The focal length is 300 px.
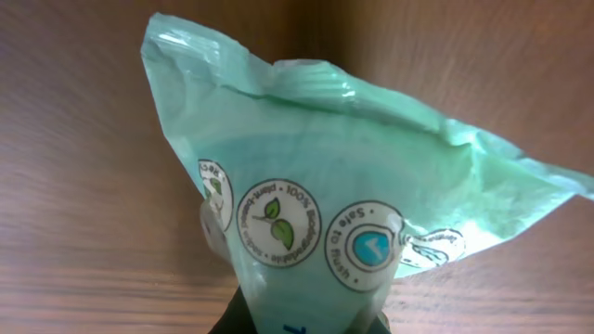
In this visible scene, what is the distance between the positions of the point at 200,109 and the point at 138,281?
9.9 cm

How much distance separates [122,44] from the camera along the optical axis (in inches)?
3.52

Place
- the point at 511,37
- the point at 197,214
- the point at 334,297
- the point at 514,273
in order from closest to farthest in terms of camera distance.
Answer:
1. the point at 334,297
2. the point at 511,37
3. the point at 197,214
4. the point at 514,273

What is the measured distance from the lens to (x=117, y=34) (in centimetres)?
8.8

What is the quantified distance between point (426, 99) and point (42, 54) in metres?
0.122

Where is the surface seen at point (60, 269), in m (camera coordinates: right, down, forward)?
(-0.102, 0.045, 0.130)

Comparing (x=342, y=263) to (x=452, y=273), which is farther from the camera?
(x=452, y=273)

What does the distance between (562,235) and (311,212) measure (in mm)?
133

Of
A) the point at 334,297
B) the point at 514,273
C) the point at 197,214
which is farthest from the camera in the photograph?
the point at 514,273

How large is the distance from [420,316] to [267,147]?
134mm

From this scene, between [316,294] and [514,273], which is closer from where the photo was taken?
[316,294]

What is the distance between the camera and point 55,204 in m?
0.115

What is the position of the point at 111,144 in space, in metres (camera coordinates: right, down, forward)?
(-0.064, -0.008, 0.104)

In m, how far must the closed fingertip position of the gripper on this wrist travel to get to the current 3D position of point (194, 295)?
0.069

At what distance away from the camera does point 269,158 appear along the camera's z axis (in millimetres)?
70

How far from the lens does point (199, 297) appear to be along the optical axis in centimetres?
14.0

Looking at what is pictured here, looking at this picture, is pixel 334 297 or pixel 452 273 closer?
pixel 334 297

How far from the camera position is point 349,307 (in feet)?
0.197

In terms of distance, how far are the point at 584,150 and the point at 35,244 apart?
0.717 feet

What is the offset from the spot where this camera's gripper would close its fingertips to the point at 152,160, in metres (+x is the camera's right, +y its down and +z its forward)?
(-0.051, -0.037, 0.013)

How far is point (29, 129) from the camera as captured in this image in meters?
0.101

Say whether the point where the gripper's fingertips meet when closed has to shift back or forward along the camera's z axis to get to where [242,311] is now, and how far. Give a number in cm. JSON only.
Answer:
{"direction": "back", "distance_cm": 3.3}

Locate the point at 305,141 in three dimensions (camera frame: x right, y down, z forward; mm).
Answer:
(3, -6, 70)

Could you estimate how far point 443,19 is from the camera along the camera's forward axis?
90mm

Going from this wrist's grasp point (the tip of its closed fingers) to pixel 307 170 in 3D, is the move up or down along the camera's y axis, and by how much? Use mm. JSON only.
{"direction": "up", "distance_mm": 34}

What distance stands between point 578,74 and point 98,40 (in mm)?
153

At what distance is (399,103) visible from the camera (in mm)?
88
